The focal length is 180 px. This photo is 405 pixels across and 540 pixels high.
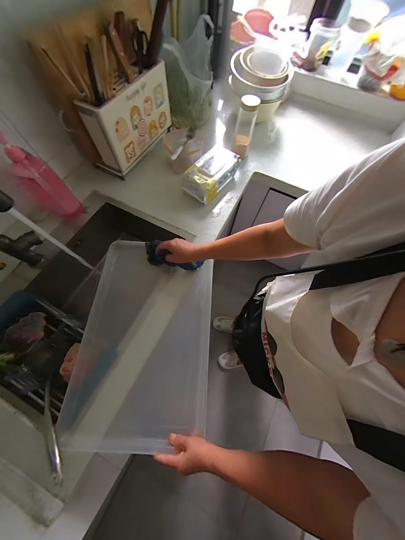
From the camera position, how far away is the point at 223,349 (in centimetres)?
123.6

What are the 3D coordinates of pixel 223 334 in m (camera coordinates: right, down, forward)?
(0.148, 0.446, 1.264)

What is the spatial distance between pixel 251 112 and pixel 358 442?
0.883m

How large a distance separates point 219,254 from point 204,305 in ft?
0.576

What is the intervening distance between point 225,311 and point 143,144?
1.085 metres

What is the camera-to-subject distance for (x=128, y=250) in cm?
58.7

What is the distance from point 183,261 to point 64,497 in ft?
1.952

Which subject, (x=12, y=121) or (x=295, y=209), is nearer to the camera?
(x=295, y=209)

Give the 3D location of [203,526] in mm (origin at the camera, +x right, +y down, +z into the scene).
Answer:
(3, 1444, 1023)

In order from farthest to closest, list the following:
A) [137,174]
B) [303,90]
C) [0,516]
[303,90] > [137,174] > [0,516]

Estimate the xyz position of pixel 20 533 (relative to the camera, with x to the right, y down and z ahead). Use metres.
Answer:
(-0.327, 0.475, 0.327)

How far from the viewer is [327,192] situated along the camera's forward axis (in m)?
0.223

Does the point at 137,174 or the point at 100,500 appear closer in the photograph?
the point at 100,500

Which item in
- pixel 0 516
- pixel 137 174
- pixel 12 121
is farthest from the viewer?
pixel 137 174

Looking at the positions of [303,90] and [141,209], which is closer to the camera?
[141,209]

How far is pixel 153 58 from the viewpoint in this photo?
62.7 centimetres

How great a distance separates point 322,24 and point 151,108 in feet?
2.893

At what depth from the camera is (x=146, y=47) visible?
59.0cm

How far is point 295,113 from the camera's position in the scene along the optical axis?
95.2 centimetres

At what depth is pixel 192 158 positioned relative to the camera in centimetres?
71.8

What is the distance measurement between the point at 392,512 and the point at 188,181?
0.759 metres

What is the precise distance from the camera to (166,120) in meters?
0.771

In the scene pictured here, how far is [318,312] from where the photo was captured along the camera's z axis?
0.230m
